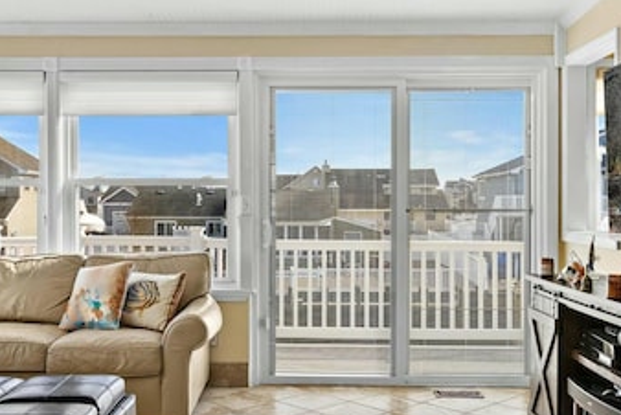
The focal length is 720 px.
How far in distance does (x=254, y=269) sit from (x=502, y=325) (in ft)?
5.75

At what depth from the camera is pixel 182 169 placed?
5034mm

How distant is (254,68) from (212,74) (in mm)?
291

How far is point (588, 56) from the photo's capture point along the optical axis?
14.3 feet

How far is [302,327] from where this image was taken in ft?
16.6

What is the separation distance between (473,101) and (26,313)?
3235mm

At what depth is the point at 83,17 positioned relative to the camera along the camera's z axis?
15.7ft

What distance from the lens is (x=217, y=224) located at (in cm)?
505

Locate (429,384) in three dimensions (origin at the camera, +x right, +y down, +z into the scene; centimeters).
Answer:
(80, 121, 493)

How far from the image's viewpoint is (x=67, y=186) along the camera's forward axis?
16.4ft

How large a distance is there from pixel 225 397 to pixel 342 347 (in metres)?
0.93

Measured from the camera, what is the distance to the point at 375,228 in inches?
197

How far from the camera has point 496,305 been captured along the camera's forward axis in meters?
5.01

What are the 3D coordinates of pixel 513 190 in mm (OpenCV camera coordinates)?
(1391, -119, 5004)

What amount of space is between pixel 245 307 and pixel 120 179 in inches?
49.4

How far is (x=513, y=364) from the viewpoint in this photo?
5005mm

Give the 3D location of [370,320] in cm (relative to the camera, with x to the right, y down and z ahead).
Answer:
(41, 79, 503)

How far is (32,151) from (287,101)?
183cm

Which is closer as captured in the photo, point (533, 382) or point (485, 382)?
point (533, 382)

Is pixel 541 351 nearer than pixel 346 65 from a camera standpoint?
Yes
